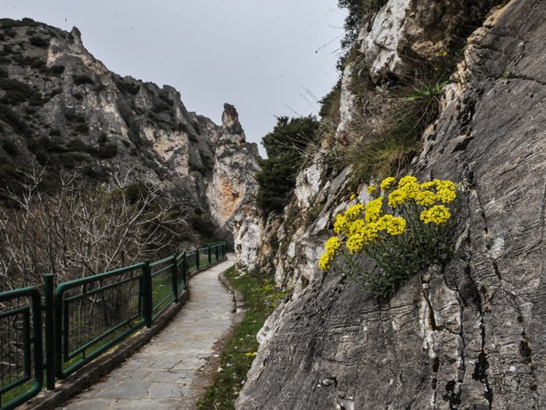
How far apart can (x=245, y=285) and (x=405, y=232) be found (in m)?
10.8

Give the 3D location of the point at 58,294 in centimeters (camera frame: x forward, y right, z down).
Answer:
(423, -246, 102)

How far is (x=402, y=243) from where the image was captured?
2.79 m

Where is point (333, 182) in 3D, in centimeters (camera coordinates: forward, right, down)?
(698, 111, -41)

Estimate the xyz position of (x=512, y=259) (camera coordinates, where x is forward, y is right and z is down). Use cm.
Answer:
(216, 136, 31)

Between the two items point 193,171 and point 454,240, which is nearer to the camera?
point 454,240

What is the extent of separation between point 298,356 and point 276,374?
0.24 meters

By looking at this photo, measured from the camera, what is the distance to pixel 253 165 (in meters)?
46.7

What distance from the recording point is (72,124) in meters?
43.2

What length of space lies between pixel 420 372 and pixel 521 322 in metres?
0.62

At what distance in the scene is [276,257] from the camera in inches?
502

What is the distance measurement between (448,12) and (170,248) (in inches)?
736

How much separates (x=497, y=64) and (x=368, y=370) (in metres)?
3.18

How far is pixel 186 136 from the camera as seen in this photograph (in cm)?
5588

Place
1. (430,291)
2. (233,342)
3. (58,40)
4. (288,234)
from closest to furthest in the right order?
(430,291) → (233,342) → (288,234) → (58,40)

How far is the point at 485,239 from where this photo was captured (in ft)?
7.95

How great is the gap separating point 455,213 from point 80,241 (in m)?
7.22

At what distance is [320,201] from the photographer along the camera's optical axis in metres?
7.35

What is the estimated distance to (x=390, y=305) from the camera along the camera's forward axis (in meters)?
2.76

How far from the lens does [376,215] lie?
9.26ft

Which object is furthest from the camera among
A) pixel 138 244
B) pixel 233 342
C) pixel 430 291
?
pixel 138 244

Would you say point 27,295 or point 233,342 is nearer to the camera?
point 27,295

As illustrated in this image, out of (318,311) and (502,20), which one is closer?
(318,311)
